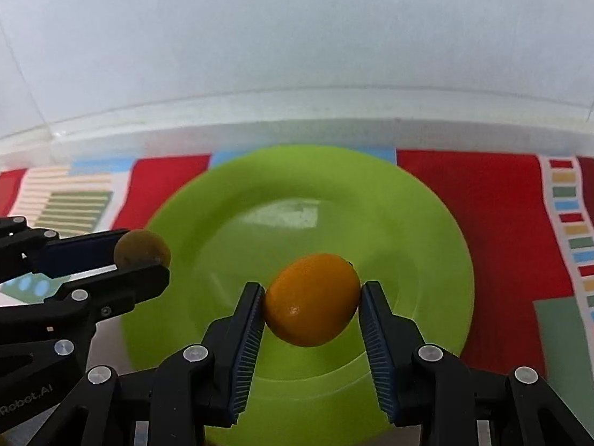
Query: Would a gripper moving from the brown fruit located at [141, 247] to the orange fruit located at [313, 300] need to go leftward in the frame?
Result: no
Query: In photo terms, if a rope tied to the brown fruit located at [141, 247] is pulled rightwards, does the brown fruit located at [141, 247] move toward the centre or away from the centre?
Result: toward the centre
